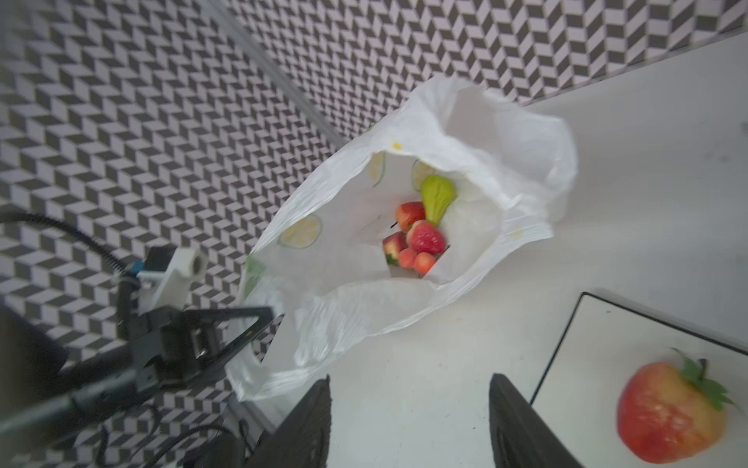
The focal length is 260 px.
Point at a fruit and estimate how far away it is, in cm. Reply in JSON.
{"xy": [406, 218], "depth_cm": 45.8}
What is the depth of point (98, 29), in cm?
52.3
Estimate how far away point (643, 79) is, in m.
0.377
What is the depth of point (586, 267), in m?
0.299
